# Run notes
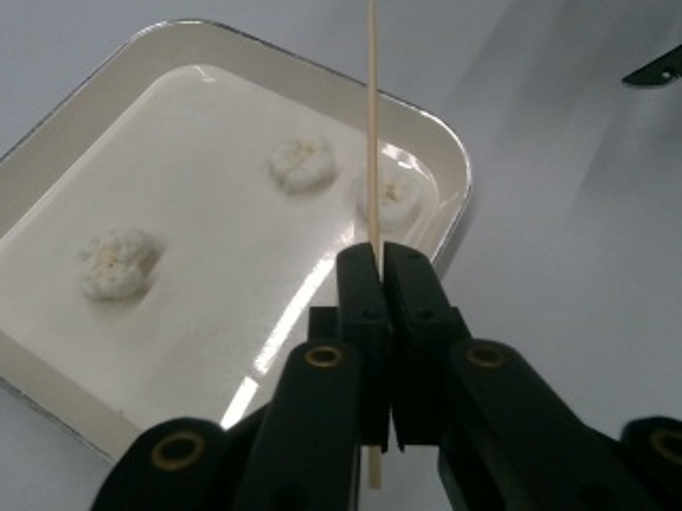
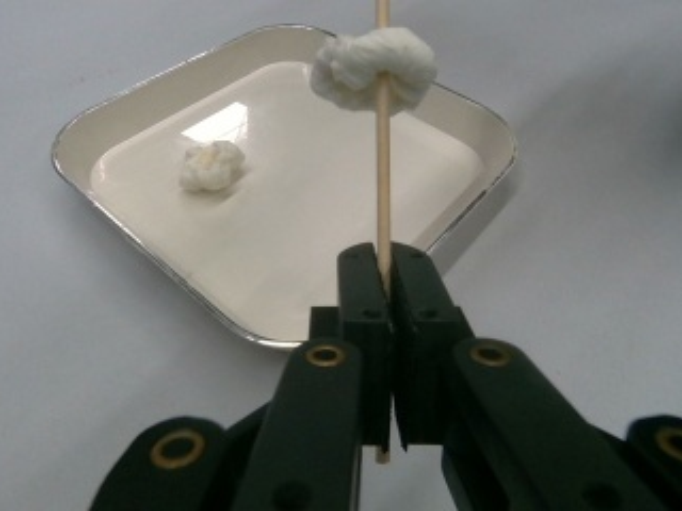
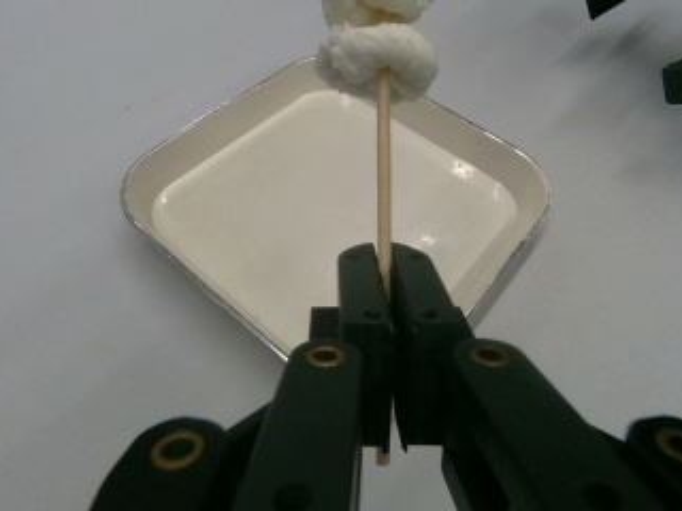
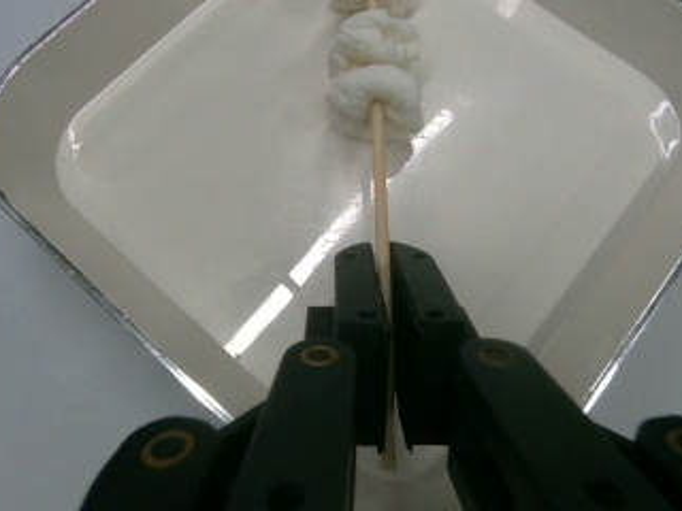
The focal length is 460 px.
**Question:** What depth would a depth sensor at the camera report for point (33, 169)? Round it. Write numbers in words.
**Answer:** Eleven centimetres.

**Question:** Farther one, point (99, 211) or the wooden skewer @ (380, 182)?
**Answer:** Point (99, 211).

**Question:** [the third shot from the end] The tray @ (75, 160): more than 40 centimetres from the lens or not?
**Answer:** No.

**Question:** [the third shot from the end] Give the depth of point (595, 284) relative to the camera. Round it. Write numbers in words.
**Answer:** Eighteen centimetres.

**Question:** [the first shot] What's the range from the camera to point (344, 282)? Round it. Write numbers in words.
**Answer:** Nine centimetres.

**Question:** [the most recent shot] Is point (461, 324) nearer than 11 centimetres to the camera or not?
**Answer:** Yes.

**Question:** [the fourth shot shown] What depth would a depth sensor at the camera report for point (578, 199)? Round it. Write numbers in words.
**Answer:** Twelve centimetres.

